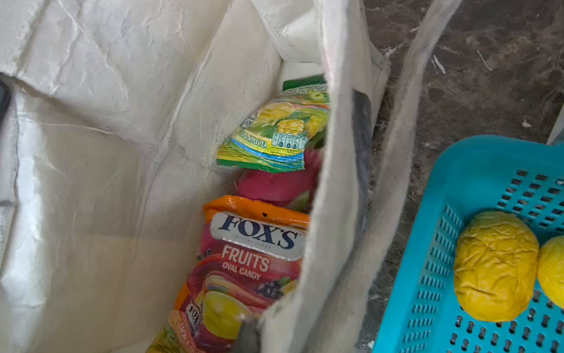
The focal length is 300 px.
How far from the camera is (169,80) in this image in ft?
0.79

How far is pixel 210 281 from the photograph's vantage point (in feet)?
0.86

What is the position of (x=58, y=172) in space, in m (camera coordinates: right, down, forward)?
(-0.147, -0.003, 0.185)

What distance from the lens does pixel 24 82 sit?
0.536 feet

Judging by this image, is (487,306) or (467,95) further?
(467,95)

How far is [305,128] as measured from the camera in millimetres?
275

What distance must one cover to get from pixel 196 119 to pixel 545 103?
1.114 ft

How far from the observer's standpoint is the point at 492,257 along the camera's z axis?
0.803 feet

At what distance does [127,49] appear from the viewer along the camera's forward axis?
200mm

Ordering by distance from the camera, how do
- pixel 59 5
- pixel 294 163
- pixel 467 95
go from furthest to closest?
pixel 467 95 → pixel 294 163 → pixel 59 5

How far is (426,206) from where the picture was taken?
22.5cm

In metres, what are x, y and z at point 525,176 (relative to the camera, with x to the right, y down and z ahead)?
(0.172, -0.001, 0.220)

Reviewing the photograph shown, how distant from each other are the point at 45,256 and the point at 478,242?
1.057 feet

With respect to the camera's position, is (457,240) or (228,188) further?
(228,188)

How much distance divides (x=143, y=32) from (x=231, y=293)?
0.21m

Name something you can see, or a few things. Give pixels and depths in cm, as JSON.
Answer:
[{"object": "pink dragon fruit", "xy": [273, 184], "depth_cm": 28.7}, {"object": "green packet", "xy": [278, 130], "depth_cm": 28.6}, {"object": "orange-red packet", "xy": [245, 275], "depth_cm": 25.5}]

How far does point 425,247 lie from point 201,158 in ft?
0.70

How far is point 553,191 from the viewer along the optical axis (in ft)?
0.73
